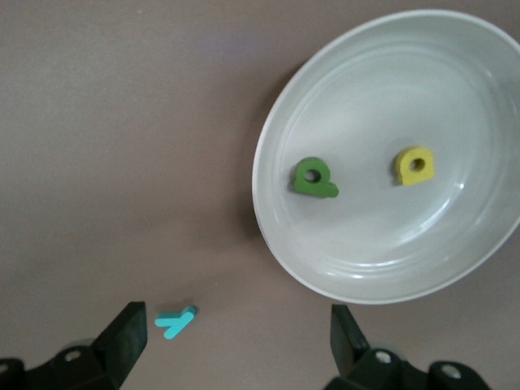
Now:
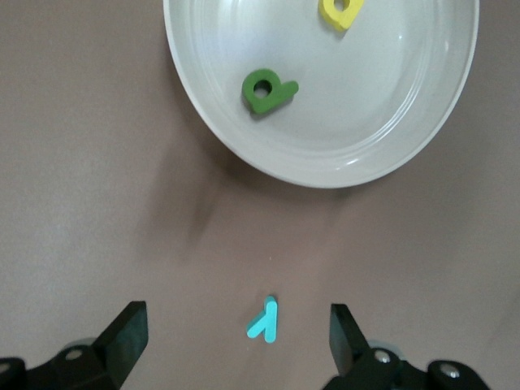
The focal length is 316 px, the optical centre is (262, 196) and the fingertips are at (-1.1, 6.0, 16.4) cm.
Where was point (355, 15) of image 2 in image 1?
[417, 181]
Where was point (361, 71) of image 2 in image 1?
[388, 217]
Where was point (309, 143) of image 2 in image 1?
[310, 234]
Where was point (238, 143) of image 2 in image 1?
[262, 197]
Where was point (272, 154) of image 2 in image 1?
[279, 223]
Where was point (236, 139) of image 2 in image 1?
[263, 193]
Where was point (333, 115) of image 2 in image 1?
[343, 230]
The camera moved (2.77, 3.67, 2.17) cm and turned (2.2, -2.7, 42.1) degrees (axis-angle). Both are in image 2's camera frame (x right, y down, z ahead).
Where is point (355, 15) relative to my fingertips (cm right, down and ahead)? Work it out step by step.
In image 1: (417, 181)
Lens distortion: small
With the camera's turn undone = (417, 181) rotated by (-2.2, 2.7, -42.1) degrees = (386, 85)
Parallax in y = 85 - 15 = 70 px
Pixels from centre = 85 - 196 = -111 px
Depth = (focal length × move down - pixels from centre × move ahead) / parallax = (316 × 3.67 - (-111) × 2.17) / 70 = (1159.72 - (-240.87)) / 70 = 1400.59 / 70 = 20.0 cm
Right of the camera ≈ 6.0 cm
Down from the camera ≈ -11.6 cm
Offset = (right, down, depth) - fingertips = (6.0, -11.6, 20.0) - (-1.1, 6.0, 16.4) = (7.1, -17.6, 3.6) cm
Is that point where the fingertips would close? no
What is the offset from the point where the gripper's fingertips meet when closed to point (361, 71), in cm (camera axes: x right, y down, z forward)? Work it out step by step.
In image 1: (388, 217)
Lens distortion: small
With the camera's turn undone = (388, 217) rotated by (-2.2, 2.7, -42.1) degrees = (389, 132)
Parallax in y = 132 - 71 = 61 px
Pixels from centre = 132 - 196 = -64 px
Depth = (focal length × move down - pixels from centre × move ahead) / parallax = (316 × 3.67 - (-64) × 2.17) / 61 = (1159.72 - (-138.88)) / 61 = 1298.6 / 61 = 21.3 cm
Right of the camera = (x - centre x) × depth / focal length = (361 - 262) × 21.3 / 316 = 6.7 cm
Down from the camera = (y - centre y) × depth / focal length = (71 - 196) × 21.3 / 316 = -8.4 cm
Offset = (right, down, depth) - fingertips = (6.7, -8.4, 21.3) - (-1.1, 6.0, 16.4) = (7.8, -14.4, 4.9) cm
Is that point where the fingertips would close? no
